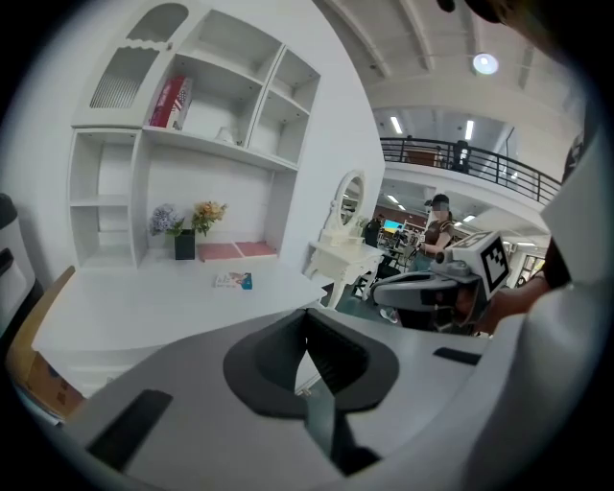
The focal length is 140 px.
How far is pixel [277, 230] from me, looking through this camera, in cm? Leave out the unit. 86.7
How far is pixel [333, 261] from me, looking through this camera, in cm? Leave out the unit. 123.6
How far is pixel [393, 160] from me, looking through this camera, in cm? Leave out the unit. 368.7
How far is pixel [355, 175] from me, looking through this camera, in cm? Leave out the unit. 146.3
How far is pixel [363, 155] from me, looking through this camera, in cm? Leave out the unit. 154.0
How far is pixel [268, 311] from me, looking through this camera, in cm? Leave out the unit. 43.4
